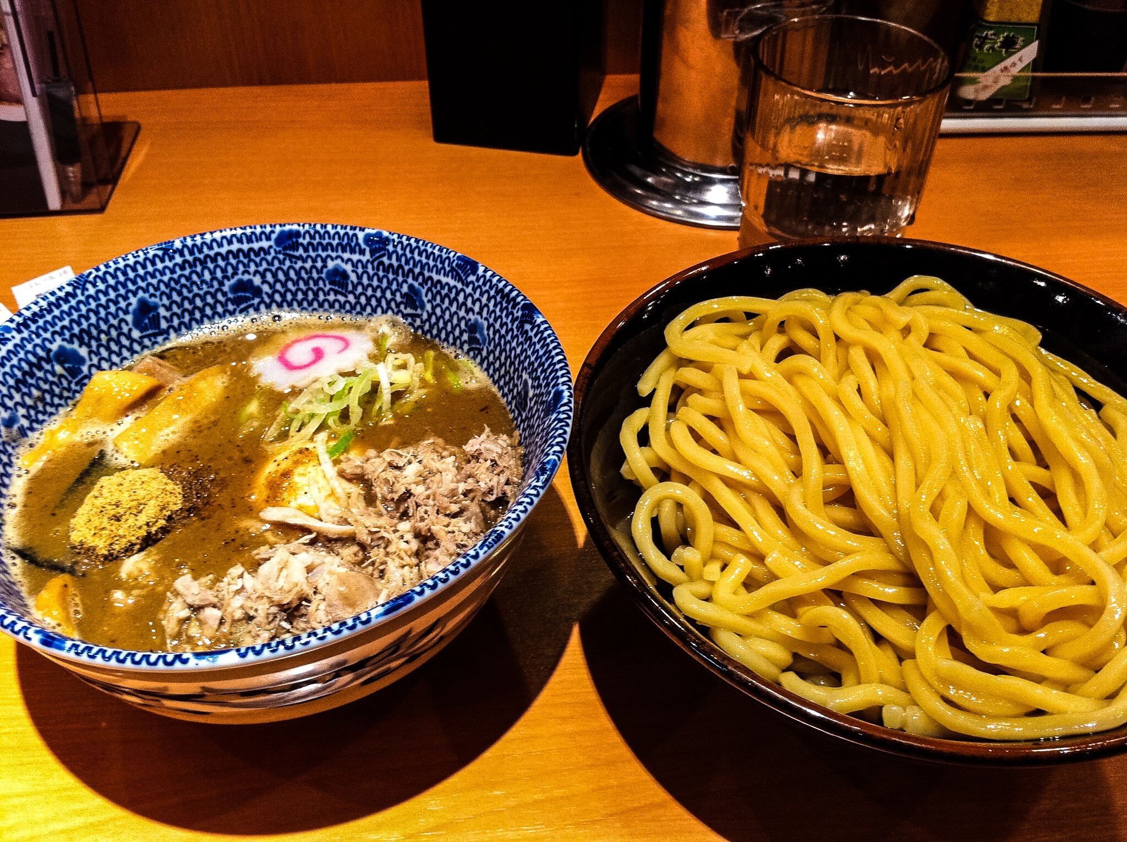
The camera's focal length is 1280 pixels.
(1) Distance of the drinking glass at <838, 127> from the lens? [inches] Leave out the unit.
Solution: 19.7
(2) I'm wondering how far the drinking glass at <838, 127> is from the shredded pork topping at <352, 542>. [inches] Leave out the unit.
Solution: 10.3
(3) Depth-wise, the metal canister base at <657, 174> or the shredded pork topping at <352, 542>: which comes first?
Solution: shredded pork topping
